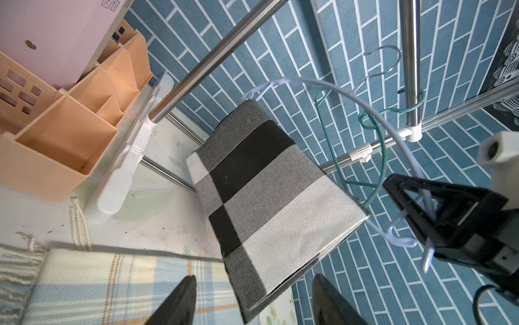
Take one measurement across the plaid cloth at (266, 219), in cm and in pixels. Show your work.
Real size ≈ 29.5 cm
Endpoints: (202, 145), (309, 269)
Size in pixels = √((309 - 202)² + (269 - 145)²) = 164 px
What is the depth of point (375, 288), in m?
0.61
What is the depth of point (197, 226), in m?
0.43
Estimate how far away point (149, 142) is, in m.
0.41
